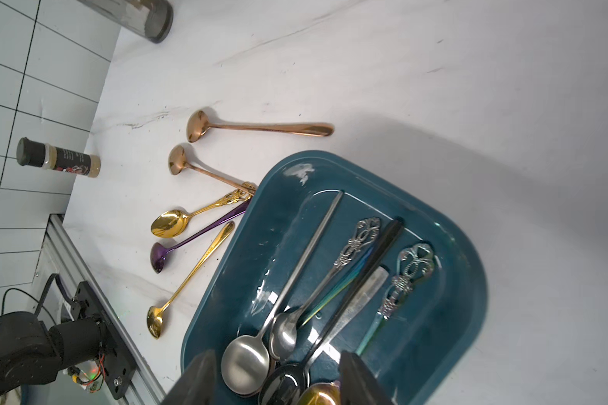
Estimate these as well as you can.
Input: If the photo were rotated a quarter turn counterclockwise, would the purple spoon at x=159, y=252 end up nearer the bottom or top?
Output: bottom
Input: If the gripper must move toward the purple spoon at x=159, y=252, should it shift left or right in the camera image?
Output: left
